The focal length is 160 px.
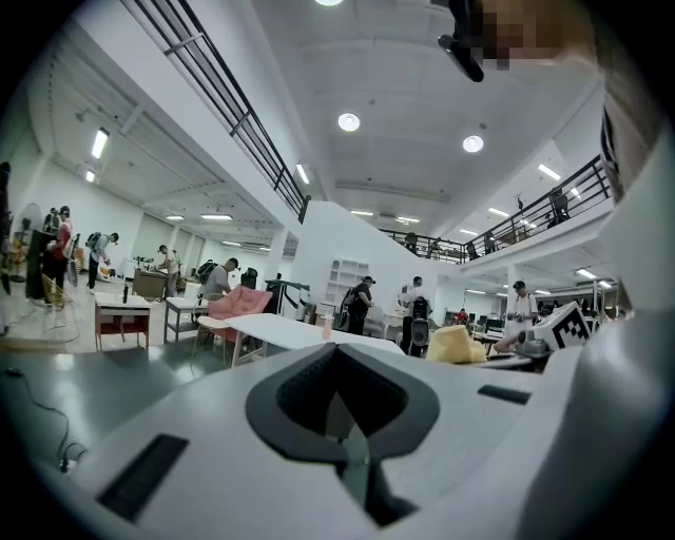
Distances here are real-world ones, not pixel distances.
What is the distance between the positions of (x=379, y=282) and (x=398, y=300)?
66.3 cm

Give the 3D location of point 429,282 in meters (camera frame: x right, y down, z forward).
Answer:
(2.467, 0.358, 3.867)

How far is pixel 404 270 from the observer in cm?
397.5

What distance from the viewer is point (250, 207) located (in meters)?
3.375

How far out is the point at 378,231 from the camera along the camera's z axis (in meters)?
4.246

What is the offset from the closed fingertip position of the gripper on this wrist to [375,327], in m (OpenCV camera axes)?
(0.906, 1.318, 3.412)

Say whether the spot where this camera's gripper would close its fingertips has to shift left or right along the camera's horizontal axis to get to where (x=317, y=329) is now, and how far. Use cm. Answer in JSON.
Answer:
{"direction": "left", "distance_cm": 16.9}

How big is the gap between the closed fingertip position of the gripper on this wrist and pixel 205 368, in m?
2.037

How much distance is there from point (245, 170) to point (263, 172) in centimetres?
90.5

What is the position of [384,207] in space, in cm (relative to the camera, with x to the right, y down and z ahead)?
(261.2, -337.2, 820.8)

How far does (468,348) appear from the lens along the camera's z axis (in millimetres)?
158

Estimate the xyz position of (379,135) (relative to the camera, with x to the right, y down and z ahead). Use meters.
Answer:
(1.369, -4.305, 4.168)

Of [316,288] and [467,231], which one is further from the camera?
[467,231]

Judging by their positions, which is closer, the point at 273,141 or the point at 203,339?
the point at 203,339

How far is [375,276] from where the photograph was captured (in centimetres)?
396.6

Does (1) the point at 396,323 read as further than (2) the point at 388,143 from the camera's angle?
No

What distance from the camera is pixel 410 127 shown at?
11.646 feet

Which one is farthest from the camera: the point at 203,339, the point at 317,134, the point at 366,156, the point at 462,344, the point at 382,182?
the point at 382,182

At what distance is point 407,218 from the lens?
27.393 ft

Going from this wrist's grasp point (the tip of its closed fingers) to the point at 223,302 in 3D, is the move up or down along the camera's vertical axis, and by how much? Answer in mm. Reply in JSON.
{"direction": "down", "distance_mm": 410}

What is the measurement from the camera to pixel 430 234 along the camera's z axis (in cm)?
879.6

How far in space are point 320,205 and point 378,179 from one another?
3390 mm

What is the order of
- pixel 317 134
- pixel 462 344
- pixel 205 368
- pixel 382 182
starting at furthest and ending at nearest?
pixel 382 182, pixel 317 134, pixel 205 368, pixel 462 344

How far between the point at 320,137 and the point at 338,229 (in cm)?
314.8

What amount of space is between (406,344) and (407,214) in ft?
24.752

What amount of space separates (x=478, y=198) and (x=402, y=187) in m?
3.238

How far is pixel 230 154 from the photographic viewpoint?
5.492ft
